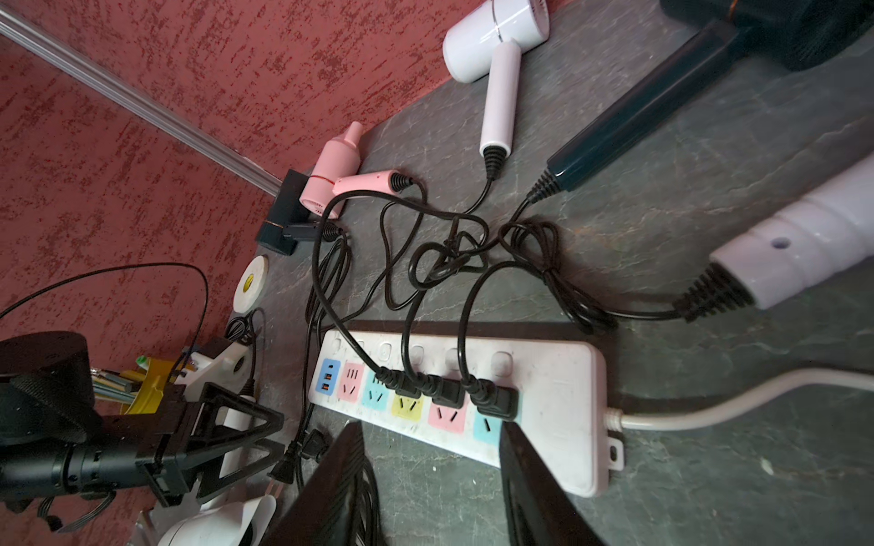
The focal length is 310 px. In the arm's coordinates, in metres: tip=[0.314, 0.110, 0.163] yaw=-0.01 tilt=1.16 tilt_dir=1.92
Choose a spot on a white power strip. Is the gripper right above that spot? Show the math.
White power strip: pixel (556, 374)
Where the gripper would land: (565, 459)
Error right in the image ≈ 0.005 m (measured in the arm's xy plane; from this camera angle, the point appears left of the landing spot)
Error up in the image ≈ 0.043 m
Image right, in the arm's axes = (cos(yaw), sin(yaw)) = (cos(-0.01), sin(-0.01)) = (1.000, -0.010)
Image up, in the arm's axes = (-sin(yaw), cos(yaw)) = (0.010, 1.000)
Move = error right · image right + error up · image up = 0.005 · (1.000, -0.010) + 0.043 · (0.010, 1.000) = (0.005, 0.043) m
New position = tip + move = (0.314, 0.110) + (0.005, 0.043) = (0.319, 0.153) m
Length of the move = √(0.005² + 0.043²) = 0.043 m
Lined up (within 0.02 m)? 0.043 ≥ 0.02, so no
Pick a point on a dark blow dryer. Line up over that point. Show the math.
Dark blow dryer: pixel (735, 25)
Where the gripper would land: (565, 459)
Error right in the image ≈ 0.161 m
Error up in the image ≈ 0.219 m
Image right, in the arm's axes = (cos(yaw), sin(yaw)) = (cos(-0.01), sin(-0.01)) = (1.000, -0.010)
Image up, in the arm's axes = (-sin(yaw), cos(yaw)) = (0.010, 1.000)
Move = error right · image right + error up · image up = 0.161 · (1.000, -0.010) + 0.219 · (0.010, 1.000) = (0.163, 0.217) m
New position = tip + move = (0.314, 0.110) + (0.163, 0.217) = (0.477, 0.327) m
Length of the move = √(0.163² + 0.217²) = 0.271 m
Lined up before the move (within 0.02 m)? 0.271 ≥ 0.02, so no
